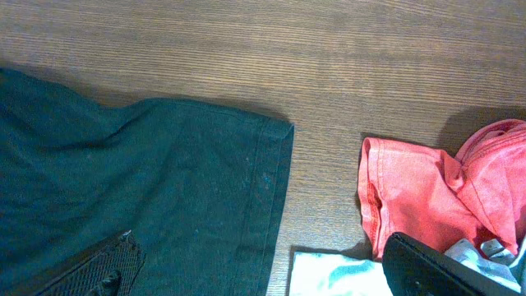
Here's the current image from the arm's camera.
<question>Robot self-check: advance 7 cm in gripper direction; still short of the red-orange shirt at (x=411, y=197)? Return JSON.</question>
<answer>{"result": true}</answer>
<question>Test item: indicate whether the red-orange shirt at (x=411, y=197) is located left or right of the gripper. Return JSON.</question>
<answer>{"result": "right"}</answer>
